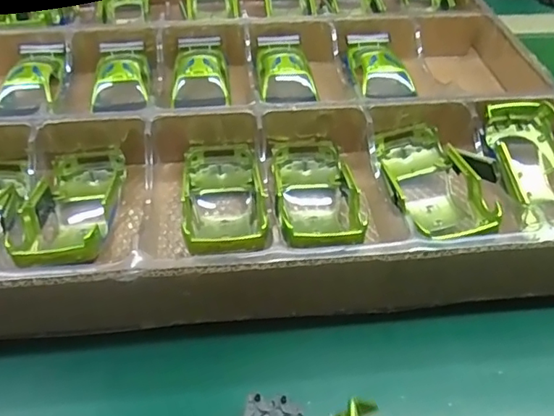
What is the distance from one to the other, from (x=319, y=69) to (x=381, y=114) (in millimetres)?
121

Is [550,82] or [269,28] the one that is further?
[269,28]

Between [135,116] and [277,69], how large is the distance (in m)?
0.14

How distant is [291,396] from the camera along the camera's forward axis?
294 mm

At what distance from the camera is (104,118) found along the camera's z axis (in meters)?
0.39

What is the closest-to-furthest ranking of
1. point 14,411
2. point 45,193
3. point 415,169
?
point 14,411
point 45,193
point 415,169

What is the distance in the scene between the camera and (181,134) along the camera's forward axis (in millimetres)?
405

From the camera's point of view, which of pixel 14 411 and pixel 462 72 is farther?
pixel 462 72

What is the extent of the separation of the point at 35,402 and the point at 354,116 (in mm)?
281

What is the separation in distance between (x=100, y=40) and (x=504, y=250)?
1.279 ft

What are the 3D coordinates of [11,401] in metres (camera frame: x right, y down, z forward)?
(-0.145, 0.105, 0.291)

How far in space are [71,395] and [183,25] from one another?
34.1 centimetres

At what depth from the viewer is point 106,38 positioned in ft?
1.62

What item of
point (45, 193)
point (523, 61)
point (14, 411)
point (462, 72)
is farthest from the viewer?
point (462, 72)

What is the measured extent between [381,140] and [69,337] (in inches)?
10.40

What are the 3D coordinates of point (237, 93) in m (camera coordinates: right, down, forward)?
(-0.037, -0.107, 0.501)

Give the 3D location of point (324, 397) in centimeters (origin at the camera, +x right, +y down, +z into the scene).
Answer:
(2.6, 10.3, 29.3)

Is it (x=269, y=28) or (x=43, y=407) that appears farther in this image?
(x=269, y=28)

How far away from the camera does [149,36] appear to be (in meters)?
0.49

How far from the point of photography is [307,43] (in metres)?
0.51

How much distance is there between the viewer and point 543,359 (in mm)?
319

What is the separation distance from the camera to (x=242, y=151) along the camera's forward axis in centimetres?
41.6

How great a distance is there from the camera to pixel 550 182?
399 millimetres
